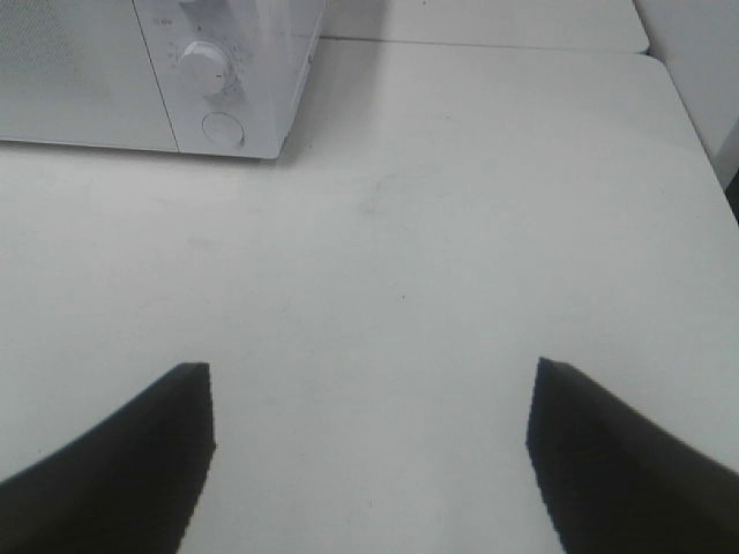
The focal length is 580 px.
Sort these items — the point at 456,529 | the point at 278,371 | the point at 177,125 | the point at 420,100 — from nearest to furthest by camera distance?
the point at 456,529
the point at 278,371
the point at 177,125
the point at 420,100

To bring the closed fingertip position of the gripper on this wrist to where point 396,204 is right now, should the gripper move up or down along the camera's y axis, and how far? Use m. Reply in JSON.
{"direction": "up", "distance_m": 0.075}

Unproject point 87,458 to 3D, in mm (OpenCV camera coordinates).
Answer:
(-39, 28, 80)

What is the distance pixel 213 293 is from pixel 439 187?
0.22 metres

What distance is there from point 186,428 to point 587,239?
440mm

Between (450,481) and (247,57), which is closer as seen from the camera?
(450,481)

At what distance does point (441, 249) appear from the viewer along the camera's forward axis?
47.6cm

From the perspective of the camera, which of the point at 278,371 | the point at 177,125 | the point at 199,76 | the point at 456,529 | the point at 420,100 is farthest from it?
the point at 420,100

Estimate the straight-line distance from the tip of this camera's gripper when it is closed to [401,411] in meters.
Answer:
0.27

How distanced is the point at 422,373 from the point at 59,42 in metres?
0.38

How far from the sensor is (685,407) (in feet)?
1.25

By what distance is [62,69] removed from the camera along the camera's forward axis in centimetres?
48.1

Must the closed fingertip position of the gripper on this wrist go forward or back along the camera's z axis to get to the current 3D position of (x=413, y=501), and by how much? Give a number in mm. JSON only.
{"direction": "forward", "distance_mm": 221}

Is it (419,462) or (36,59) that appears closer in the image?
(419,462)

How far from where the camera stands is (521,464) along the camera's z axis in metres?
0.36

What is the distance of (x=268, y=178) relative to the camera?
21.15 inches

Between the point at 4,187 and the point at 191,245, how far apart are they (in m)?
0.20

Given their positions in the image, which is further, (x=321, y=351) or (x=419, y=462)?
(x=321, y=351)

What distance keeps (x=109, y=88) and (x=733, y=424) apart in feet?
1.74

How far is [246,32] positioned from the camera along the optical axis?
43.7 centimetres

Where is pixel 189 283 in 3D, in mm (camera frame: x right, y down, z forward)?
(-140, 23, 452)

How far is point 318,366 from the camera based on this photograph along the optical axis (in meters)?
0.40

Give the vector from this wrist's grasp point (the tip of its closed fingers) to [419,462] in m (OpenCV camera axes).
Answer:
(0.031, 0.097, 0.236)

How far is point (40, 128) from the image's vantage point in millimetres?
530

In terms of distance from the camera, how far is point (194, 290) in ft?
1.47

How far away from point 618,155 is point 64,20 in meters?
0.49

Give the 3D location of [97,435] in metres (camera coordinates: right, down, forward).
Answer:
(-0.041, 0.027, 0.087)
